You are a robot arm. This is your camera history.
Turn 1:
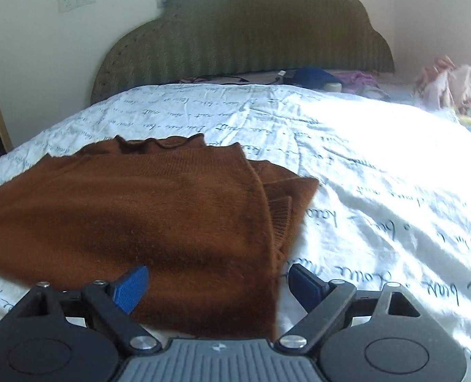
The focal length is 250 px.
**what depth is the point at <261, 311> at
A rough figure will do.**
Approximately 15 centimeters

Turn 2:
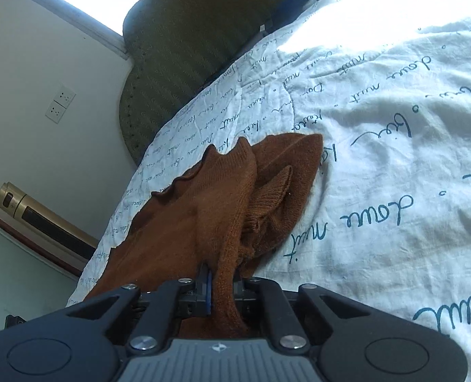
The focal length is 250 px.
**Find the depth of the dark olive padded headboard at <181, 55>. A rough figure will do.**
Approximately 106 centimeters

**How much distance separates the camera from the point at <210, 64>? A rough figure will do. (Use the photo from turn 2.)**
Approximately 112 centimeters

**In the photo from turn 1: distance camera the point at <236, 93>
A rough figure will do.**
Approximately 57 centimeters

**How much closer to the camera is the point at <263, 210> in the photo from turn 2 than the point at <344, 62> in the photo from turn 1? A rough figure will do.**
128 centimeters

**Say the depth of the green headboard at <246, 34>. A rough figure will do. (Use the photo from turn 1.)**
Approximately 111 centimeters

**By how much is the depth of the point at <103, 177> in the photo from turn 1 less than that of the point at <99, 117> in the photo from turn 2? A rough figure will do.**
76 centimeters

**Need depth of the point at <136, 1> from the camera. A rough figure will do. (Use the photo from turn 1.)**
Approximately 86 centimeters

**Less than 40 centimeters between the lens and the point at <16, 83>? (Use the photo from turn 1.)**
No

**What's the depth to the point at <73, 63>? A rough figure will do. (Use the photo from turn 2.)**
Approximately 94 centimeters

